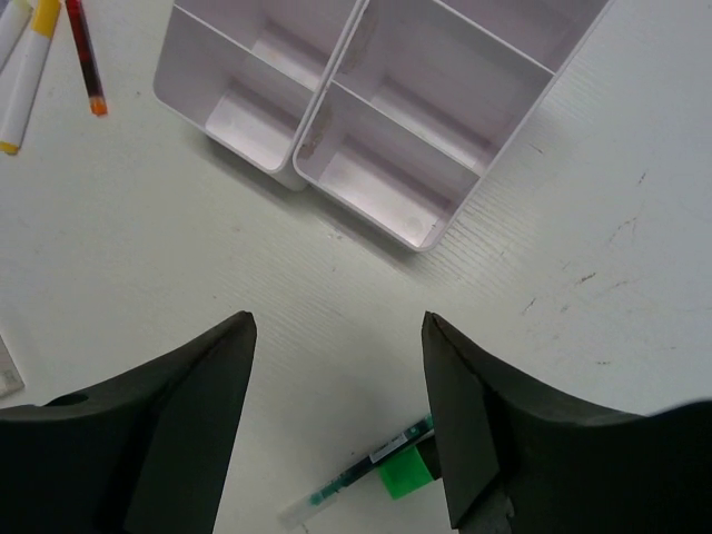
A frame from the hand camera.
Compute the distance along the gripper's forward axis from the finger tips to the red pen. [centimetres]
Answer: Still 27.0 cm.
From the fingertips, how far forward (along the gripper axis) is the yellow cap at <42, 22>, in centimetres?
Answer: About 26.9 cm along the axis.
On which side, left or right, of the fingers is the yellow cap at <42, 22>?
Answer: Left, that's it.
